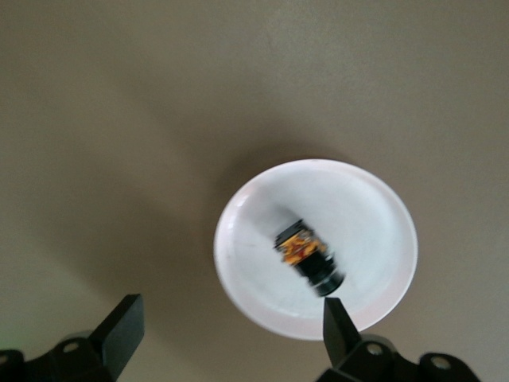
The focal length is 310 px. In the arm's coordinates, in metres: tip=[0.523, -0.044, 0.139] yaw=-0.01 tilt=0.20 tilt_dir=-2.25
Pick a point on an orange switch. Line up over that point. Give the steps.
Orange switch: at (306, 256)
Where the gripper would land: (261, 217)
Gap right in the image ≈ 0.043 m
Gap up in the image ≈ -0.028 m
Image right, in the arm's axes = (cos(yaw), sin(yaw)) = (cos(-0.01), sin(-0.01)) = (1.000, -0.010)
Image up, in the arm's axes = (-sin(yaw), cos(yaw)) = (0.010, 1.000)
Move = gap right × image right + gap up × image up = 0.043 × (1.000, -0.010) + (-0.028) × (0.010, 1.000) = (0.043, -0.028) m
Target = tip + move = (0.523, -0.044) + (0.043, -0.028) = (0.566, -0.072) m
Length of the move = √(0.043² + (-0.028)²) = 0.051 m
Lined up to begin with (within 0.02 m)? 0.051 ≥ 0.02, so no
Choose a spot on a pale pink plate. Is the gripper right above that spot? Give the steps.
Pale pink plate: at (365, 215)
Where the gripper would land: (261, 217)
Gap right in the image ≈ 0.097 m
Gap up in the image ≈ 0.005 m
Image right, in the arm's axes = (cos(yaw), sin(yaw)) = (cos(-0.01), sin(-0.01)) = (1.000, -0.010)
Image up, in the arm's axes = (-sin(yaw), cos(yaw)) = (0.010, 1.000)
Move = gap right × image right + gap up × image up = 0.097 × (1.000, -0.010) + 0.005 × (0.010, 1.000) = (0.097, 0.004) m
Target = tip + move = (0.523, -0.044) + (0.097, 0.004) = (0.620, -0.040) m
Length of the move = √(0.097² + 0.004²) = 0.097 m
Lined up (within 0.02 m)? 0.097 ≥ 0.02, so no
